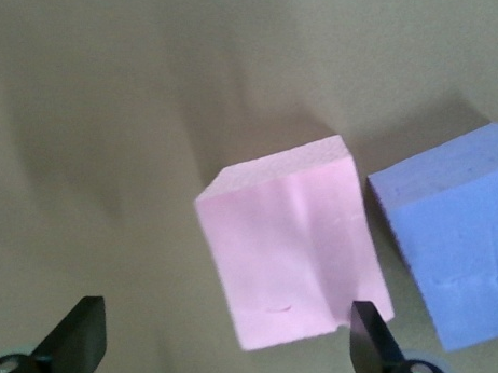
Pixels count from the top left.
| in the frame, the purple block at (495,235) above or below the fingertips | above |
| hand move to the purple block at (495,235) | 4 inches right; 2 inches up; 1 inch back |
